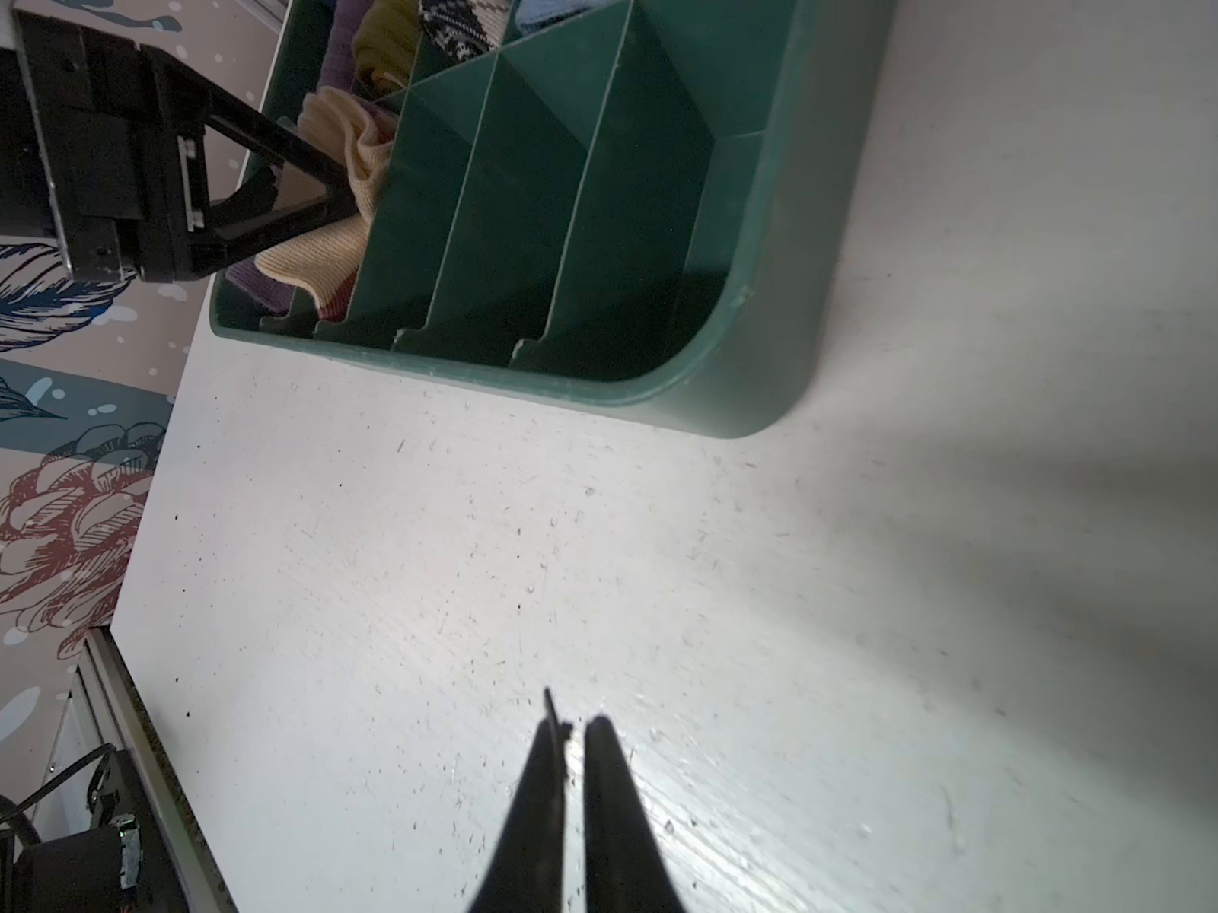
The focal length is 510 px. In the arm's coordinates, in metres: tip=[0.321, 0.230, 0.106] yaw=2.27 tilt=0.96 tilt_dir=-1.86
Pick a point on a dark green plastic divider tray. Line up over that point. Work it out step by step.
Dark green plastic divider tray: at (603, 245)
Where the gripper would land: (741, 685)
Offset right in the image ≈ -0.009 m
Offset up in the image ≈ 0.123 m
Image right, in the arm's axes = (cos(yaw), sin(yaw)) = (cos(2.27), sin(2.27)) = (-0.644, 0.765)
Image up, in the arm's axes = (-sin(yaw), cos(yaw)) = (-0.765, -0.644)
Move = offset right × image right + offset up × image up = -0.009 × (-0.644, 0.765) + 0.123 × (-0.765, -0.644) = (-0.088, -0.086) m
Target = tip + move = (0.321, 0.230) + (-0.088, -0.086) = (0.233, 0.144) m
Distance to move = √((-0.088)² + (-0.086)²) = 0.123 m
Lined up before the move (within 0.02 m)? 0.123 ≥ 0.02, so no
